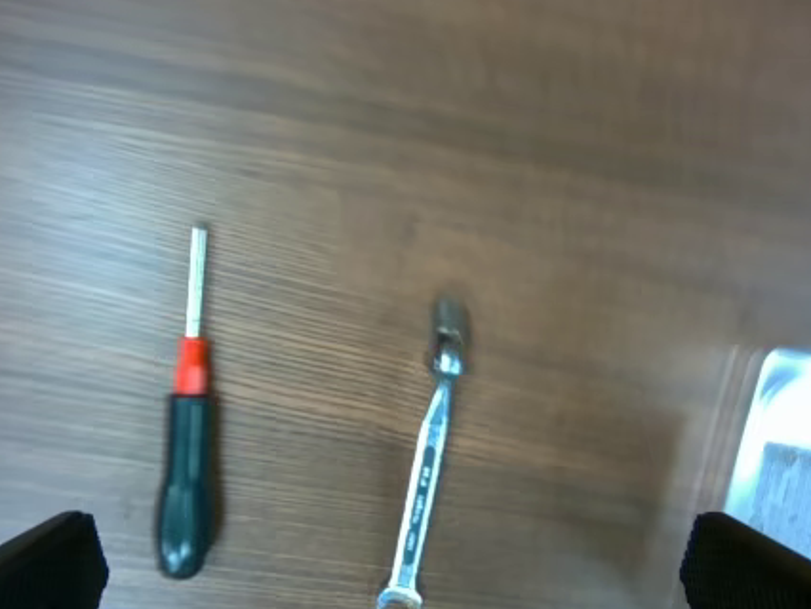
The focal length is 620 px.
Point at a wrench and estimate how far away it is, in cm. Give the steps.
Location: (400, 594)
Endpoints: (399, 604), (457, 302)
Size in the image = √((457 - 399)² + (604 - 302)²) = 308 px
Real size ≈ 13.9 cm
Distance from the camera = focal length × real size / size in the image = 620 × 13.9 / 308 = 28.0 cm
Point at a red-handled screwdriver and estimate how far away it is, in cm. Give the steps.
Location: (183, 510)
Endpoints: (180, 578), (204, 228)
Size in the image = √((204 - 180)² + (578 - 228)²) = 351 px
Real size ≈ 14.5 cm
Distance from the camera = focal length × real size / size in the image = 620 × 14.5 / 351 = 25.6 cm
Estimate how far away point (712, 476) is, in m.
0.30
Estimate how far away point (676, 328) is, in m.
0.29
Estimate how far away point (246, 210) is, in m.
0.27
